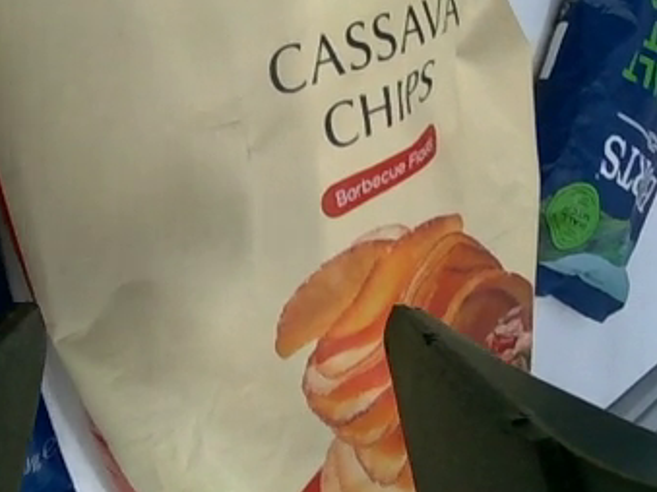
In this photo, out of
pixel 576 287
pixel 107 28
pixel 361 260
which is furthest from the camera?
pixel 576 287

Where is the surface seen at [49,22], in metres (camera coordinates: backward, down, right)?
(-0.130, -0.040, -0.050)

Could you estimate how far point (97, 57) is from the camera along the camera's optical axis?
0.457 ft

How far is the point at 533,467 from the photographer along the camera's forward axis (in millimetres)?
88

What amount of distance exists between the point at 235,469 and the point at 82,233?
0.07m

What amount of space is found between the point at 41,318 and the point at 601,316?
33.4cm

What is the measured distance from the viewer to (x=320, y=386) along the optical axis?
0.665 ft

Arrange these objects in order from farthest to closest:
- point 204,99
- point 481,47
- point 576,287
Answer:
point 576,287
point 481,47
point 204,99

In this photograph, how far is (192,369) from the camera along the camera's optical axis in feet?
0.57

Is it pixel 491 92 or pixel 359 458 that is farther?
pixel 491 92

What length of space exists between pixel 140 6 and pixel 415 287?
0.12m

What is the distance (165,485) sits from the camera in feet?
0.59

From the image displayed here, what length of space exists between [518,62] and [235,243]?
126 mm

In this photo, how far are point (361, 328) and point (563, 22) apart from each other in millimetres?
189

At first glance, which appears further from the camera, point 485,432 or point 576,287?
point 576,287

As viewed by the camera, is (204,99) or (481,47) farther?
(481,47)

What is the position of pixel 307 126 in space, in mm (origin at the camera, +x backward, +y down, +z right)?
(-185, -29, -6)

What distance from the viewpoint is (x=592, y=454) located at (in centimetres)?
8.2

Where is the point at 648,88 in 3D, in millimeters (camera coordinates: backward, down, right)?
(-349, -70, 139)

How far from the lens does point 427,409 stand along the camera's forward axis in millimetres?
129

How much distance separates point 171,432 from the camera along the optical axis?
174mm

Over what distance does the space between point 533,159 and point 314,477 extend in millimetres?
127

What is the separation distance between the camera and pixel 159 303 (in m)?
0.17
